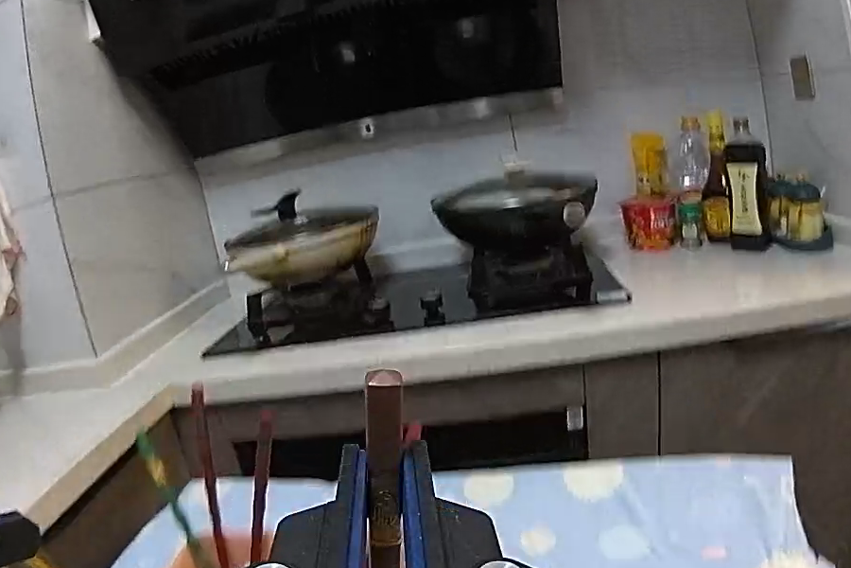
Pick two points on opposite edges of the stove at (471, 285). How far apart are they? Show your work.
Real span ≈ 70.8 cm
Opposite edges: (246, 315), (607, 267)
Span in pixels = √((607 − 246)² + (315 − 267)²) = 364 px
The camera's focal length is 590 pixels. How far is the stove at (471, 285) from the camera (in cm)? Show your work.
Depth = focal length × real span / span in pixels = 590 × 70.8 / 364 = 114.8 cm
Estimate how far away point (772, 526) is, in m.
0.423
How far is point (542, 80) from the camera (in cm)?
116.4
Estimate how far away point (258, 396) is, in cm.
91.4
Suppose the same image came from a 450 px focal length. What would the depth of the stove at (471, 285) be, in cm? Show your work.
Depth = focal length × real span / span in pixels = 450 × 70.8 / 364 = 87.5 cm
